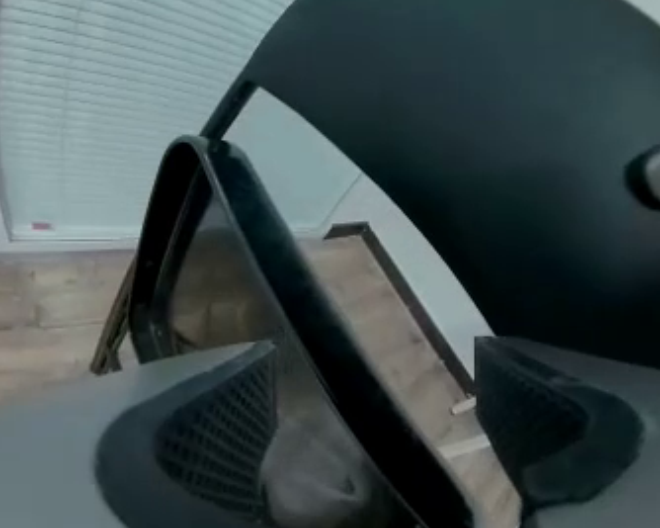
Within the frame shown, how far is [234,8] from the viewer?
44.4cm

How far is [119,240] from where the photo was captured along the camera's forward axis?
2.683 feet

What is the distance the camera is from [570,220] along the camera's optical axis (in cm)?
10.9

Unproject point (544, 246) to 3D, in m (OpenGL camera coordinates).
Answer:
(0.101, 0.005, -0.119)

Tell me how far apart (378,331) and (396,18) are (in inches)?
46.31

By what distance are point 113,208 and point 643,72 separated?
99.9cm

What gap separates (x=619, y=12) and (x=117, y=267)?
1.078 metres

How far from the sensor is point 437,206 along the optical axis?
0.495 feet

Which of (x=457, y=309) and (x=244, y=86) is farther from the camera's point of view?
(x=457, y=309)

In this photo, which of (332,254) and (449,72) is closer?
(449,72)

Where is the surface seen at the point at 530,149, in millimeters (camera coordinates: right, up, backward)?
(95, 52, -114)

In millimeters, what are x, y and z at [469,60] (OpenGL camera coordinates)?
(71, 105, -120)

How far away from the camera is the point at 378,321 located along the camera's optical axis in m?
1.255

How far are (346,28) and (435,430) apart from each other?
1275mm

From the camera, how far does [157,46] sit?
0.451 meters

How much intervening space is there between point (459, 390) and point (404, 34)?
1408 millimetres

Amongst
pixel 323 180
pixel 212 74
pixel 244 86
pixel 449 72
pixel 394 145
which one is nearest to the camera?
pixel 449 72

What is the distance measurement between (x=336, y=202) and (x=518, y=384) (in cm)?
119.3

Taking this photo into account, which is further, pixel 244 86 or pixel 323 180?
pixel 323 180

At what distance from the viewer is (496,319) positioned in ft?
0.463

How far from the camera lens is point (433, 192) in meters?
0.150

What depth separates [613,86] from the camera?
0.265ft

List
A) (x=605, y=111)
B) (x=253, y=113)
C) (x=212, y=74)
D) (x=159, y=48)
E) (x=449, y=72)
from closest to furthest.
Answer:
1. (x=605, y=111)
2. (x=449, y=72)
3. (x=159, y=48)
4. (x=212, y=74)
5. (x=253, y=113)
